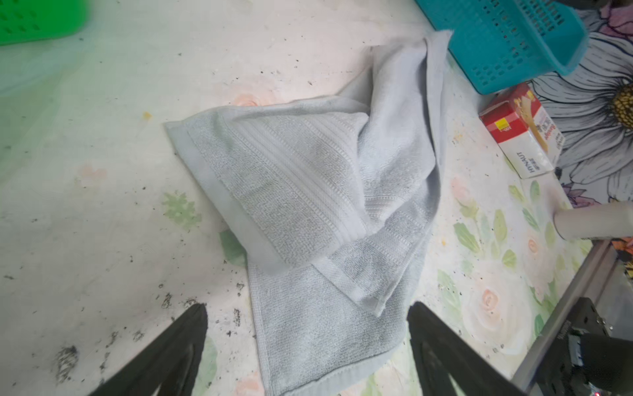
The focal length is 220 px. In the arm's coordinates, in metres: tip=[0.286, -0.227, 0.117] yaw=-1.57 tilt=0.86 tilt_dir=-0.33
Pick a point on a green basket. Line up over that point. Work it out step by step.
Green basket: at (47, 18)
Spot straight below the gripper: (261, 296)
Error right in the image ≈ -0.177 m
Error up in the image ≈ 0.186 m
Image right, in the arm's axes = (cos(yaw), sin(yaw)) = (cos(-1.57), sin(-1.57)) = (0.001, -1.000)
Image up, in the arm's axes = (-sin(yaw), cos(yaw)) = (1.000, 0.001)
Move = error right × image right + error up × image up = -0.177 × (0.001, -1.000) + 0.186 × (1.000, 0.001) = (0.186, 0.177) m
New position = tip + move = (0.286, -0.227) + (0.186, 0.177) = (0.472, -0.050) m
Length of the move = √(0.186² + 0.177²) = 0.257 m
Lined up before the move (within 0.02 m)? 0.257 ≥ 0.02, so no
